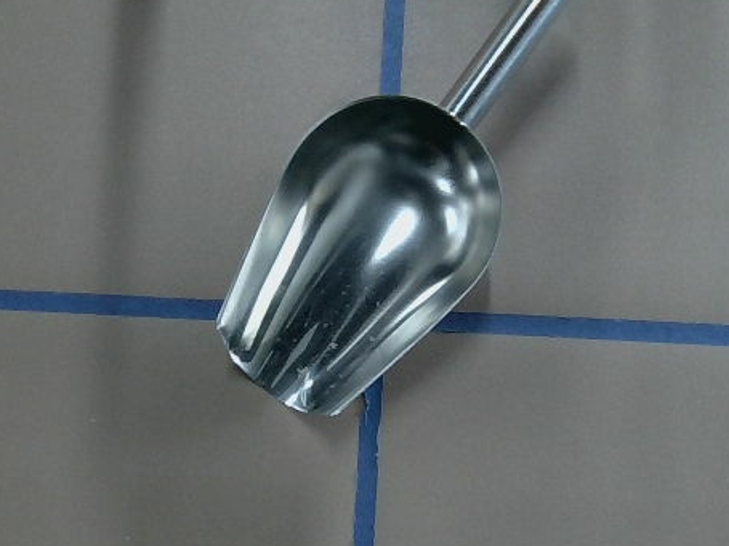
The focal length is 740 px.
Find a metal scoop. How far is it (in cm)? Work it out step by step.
Position in the image: (378, 228)
Edge pixels: (324, 122), (499, 205)
Size in the image = √((499 − 324)² + (205 − 122)²) = 194 px
Real size ≈ 8.4 cm
Distance from the camera = focal length × real size / size in the image = 740 × 8.4 / 194 = 32.0 cm
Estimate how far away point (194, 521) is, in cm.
35.3
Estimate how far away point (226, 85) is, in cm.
36.7
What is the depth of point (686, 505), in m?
0.34
